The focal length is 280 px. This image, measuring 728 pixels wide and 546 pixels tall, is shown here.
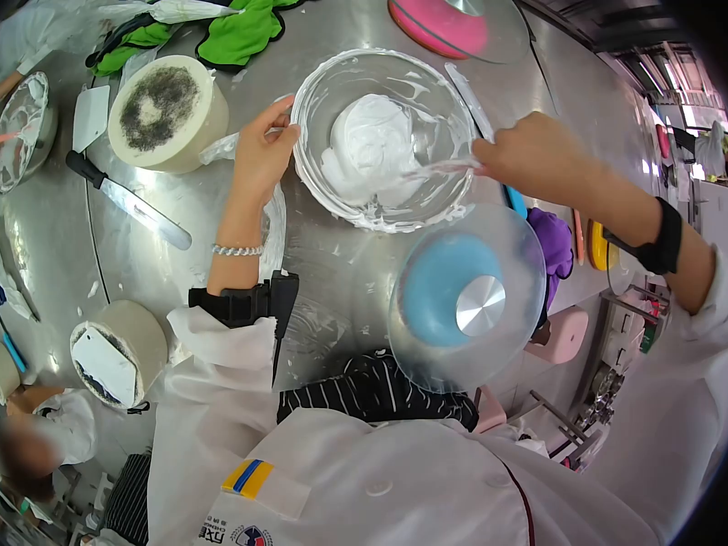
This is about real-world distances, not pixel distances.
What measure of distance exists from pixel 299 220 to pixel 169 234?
0.196m

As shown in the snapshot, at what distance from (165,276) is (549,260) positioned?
0.666 meters

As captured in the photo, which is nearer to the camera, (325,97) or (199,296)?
(199,296)

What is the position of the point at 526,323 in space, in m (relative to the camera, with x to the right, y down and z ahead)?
(0.291, 0.087, 0.432)

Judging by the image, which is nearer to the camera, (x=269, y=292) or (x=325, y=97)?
(x=269, y=292)

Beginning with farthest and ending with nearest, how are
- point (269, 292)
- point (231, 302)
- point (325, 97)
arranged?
1. point (325, 97)
2. point (269, 292)
3. point (231, 302)

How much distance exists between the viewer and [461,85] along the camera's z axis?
0.386 metres

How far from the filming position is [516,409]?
228.3cm

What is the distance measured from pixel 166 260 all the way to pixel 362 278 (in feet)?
0.986

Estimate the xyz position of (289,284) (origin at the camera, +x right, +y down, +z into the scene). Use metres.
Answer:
(-0.076, 0.012, 0.279)

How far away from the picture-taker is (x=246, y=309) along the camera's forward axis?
24.4 cm

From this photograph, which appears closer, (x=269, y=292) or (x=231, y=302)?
(x=231, y=302)

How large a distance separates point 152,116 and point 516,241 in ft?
1.750

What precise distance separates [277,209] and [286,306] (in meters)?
0.138

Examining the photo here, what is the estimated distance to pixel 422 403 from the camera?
0.359 meters

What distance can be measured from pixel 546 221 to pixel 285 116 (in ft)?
1.554

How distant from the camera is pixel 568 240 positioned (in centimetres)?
44.1

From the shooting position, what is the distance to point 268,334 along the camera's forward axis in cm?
26.8

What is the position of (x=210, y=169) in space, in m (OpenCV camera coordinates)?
(-0.219, -0.154, 0.342)

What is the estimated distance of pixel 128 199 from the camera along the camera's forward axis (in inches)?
11.77

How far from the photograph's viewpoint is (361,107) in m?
0.339

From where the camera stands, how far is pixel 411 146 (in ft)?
1.257

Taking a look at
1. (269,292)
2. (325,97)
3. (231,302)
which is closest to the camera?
(231,302)
